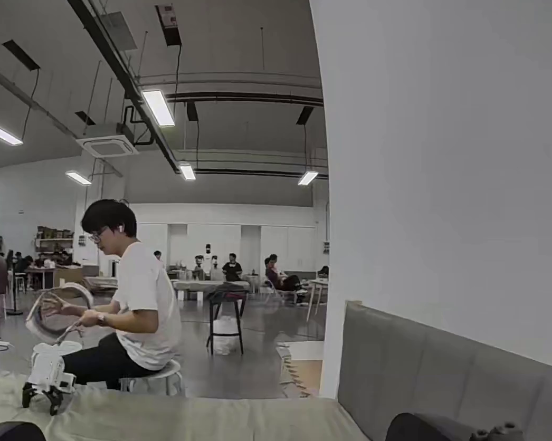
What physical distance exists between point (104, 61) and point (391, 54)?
6.561 m

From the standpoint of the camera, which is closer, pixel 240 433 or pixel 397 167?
pixel 240 433

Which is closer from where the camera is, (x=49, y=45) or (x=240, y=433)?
(x=240, y=433)

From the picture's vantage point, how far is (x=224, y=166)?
9.172 meters

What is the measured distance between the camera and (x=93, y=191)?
25.658 ft

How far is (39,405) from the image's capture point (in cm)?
63.3

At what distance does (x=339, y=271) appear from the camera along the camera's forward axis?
4.678ft

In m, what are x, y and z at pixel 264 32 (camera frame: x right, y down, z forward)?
(-0.065, -3.681, 5.234)

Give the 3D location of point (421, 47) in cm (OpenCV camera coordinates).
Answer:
(44.3, -51.4, 74.4)

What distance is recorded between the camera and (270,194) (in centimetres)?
896.9

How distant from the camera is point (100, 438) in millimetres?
563

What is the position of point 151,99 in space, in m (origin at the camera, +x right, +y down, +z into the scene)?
(-1.788, -1.919, 4.119)

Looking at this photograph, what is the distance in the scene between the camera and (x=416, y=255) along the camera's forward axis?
80.0cm

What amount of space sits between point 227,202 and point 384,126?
7.868 meters

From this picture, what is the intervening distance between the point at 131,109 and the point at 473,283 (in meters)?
6.416

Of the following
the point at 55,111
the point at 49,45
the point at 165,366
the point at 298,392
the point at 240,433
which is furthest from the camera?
the point at 55,111

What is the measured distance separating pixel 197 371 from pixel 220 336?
0.539 metres

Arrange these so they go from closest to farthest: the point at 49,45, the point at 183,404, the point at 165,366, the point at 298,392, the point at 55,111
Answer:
the point at 183,404, the point at 165,366, the point at 298,392, the point at 49,45, the point at 55,111

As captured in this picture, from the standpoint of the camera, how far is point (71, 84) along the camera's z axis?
5711mm

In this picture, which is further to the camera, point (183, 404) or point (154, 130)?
point (154, 130)

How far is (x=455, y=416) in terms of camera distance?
0.427 m

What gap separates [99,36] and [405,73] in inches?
141.90

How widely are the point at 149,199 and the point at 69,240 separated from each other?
2755 mm
